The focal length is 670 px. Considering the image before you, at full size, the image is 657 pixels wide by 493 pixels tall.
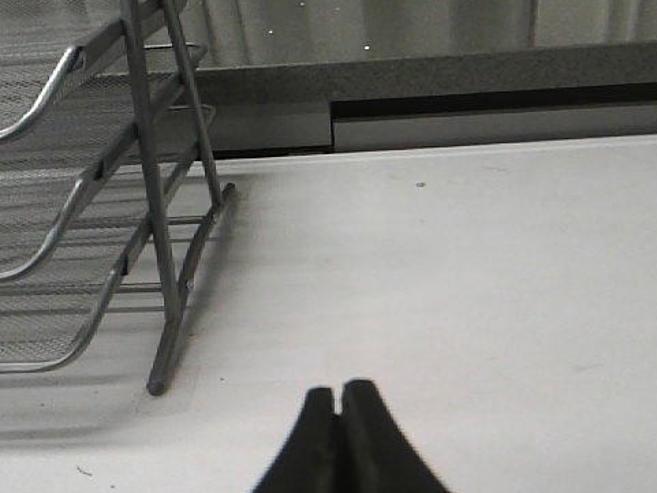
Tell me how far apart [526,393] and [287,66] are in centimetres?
40.6

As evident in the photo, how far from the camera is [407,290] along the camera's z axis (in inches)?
18.27

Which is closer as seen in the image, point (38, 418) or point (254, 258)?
point (38, 418)

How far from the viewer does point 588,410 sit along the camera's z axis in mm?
353

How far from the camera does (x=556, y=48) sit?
24.97 inches

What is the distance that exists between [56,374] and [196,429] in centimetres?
10.7

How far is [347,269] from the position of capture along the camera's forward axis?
49.3 centimetres

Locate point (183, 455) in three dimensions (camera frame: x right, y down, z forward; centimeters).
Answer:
(-7.4, 10.7, 34.7)

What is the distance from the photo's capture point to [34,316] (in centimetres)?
45.2

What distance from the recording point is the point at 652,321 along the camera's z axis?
41.4 cm

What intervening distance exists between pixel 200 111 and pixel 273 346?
0.695 ft

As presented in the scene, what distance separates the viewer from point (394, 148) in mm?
693

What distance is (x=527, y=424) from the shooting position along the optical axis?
0.347 m

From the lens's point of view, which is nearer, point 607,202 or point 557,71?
point 607,202

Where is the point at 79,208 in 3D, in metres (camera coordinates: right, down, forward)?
(-0.122, -0.019, 0.333)

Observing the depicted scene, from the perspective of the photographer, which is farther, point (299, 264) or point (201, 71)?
point (201, 71)

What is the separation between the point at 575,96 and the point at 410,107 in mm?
161

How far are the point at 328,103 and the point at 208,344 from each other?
12.95 inches

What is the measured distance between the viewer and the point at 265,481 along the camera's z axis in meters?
0.082

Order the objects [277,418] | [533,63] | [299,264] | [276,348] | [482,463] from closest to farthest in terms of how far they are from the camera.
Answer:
1. [482,463]
2. [277,418]
3. [276,348]
4. [299,264]
5. [533,63]

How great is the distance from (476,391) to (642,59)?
0.425m

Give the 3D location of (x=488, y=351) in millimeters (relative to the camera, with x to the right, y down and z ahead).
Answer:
(95, 63, 400)

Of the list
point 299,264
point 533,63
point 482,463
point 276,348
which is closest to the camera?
point 482,463
